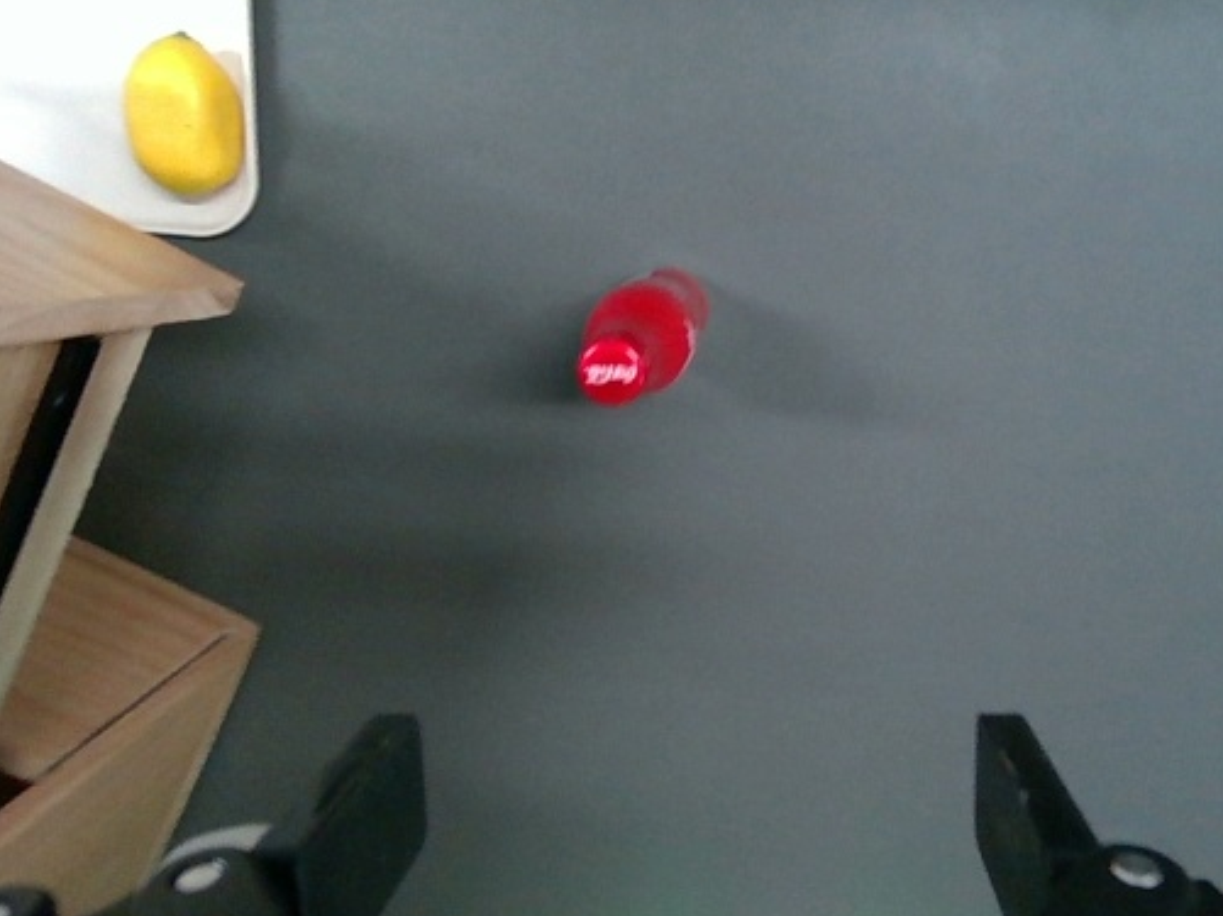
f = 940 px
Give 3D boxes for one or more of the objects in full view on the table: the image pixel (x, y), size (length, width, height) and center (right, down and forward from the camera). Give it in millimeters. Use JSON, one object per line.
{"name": "red bottle", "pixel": [643, 335], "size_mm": [44, 41, 185], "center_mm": [22, -69, 467]}

